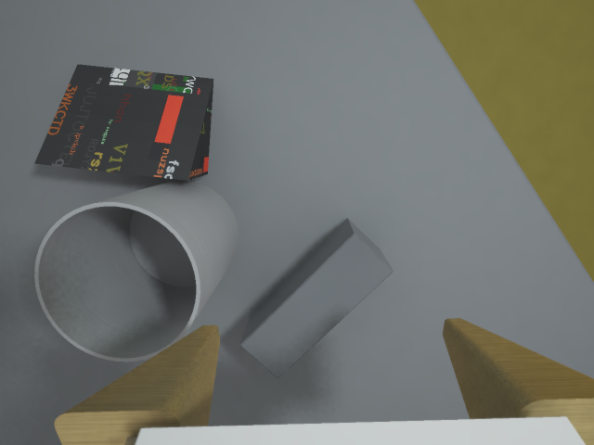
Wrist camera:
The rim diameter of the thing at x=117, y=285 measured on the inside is 6.6 centimeters.
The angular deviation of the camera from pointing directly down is 12 deg.
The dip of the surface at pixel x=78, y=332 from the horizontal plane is 90 deg.
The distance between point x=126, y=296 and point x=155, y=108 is 10.5 centimeters.
